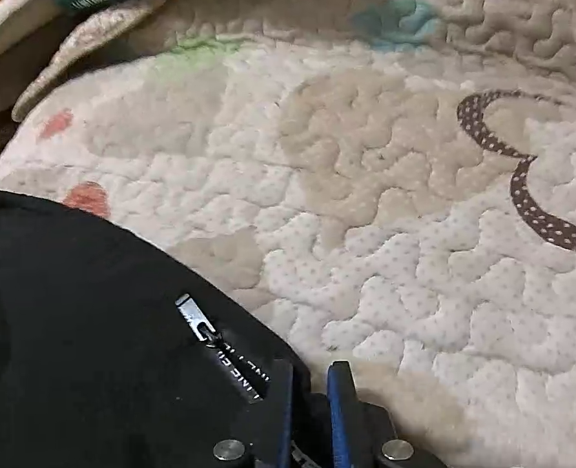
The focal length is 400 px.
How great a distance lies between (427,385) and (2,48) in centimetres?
52.9

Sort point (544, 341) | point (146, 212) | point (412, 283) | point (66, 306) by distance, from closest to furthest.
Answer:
point (544, 341) < point (412, 283) < point (66, 306) < point (146, 212)

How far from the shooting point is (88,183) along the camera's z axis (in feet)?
0.805

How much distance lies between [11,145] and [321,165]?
1.117 ft

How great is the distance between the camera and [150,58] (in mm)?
325

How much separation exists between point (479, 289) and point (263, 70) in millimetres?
199

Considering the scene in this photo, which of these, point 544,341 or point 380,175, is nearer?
point 544,341

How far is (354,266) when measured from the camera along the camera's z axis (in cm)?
16.7

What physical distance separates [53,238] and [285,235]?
0.464ft

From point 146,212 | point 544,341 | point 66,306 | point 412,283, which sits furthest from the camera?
point 146,212

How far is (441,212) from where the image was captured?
167mm

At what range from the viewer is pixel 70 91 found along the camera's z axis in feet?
1.099

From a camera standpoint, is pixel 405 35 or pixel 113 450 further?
pixel 405 35

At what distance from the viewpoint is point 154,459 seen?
0.132 metres

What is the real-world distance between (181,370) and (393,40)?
0.241 m

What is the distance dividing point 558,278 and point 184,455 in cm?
16.6

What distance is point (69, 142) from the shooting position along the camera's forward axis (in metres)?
0.280

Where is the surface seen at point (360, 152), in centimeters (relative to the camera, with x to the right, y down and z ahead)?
(3.6, -4.2, 19.6)

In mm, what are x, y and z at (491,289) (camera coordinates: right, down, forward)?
(82, 21, 143)

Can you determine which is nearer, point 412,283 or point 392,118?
point 412,283

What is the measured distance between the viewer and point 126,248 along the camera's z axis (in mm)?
191

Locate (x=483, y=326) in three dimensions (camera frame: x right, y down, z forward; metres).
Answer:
(0.075, 0.034, 0.137)

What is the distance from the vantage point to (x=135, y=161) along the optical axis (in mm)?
241
